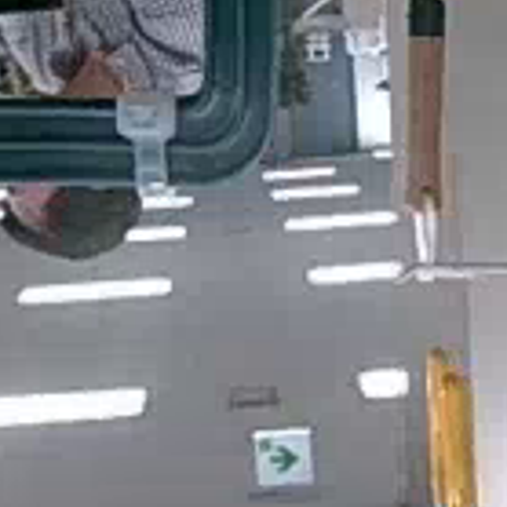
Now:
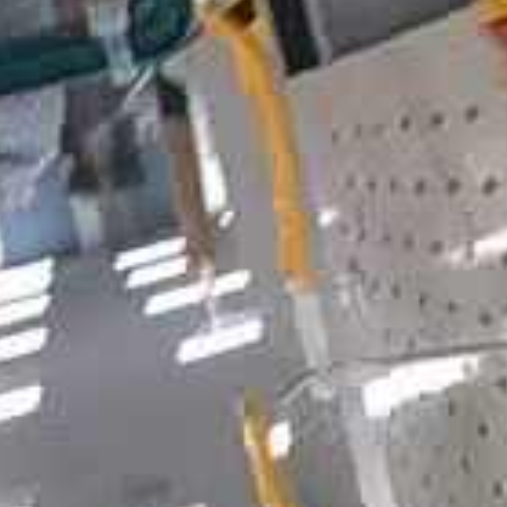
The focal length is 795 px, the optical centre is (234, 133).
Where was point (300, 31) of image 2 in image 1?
out of view
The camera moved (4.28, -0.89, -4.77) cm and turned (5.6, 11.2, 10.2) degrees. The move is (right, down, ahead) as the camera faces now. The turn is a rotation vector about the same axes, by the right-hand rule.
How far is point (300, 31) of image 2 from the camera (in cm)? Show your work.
Same point in image 1: out of view, so can't triangulate
Depth by eye ≈ 50.2 cm
